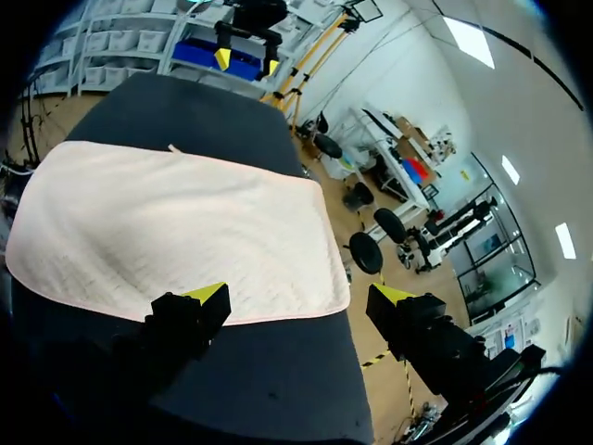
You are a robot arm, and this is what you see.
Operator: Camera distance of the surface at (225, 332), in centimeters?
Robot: I'd estimate 23.0cm.
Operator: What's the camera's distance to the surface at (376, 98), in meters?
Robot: About 2.045m from the camera.
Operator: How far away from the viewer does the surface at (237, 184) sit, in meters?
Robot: About 0.392m.
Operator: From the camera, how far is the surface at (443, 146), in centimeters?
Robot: Approximately 269.0cm.
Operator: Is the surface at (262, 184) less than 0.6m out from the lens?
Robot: Yes
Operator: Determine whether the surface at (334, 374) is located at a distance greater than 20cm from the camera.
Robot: Yes
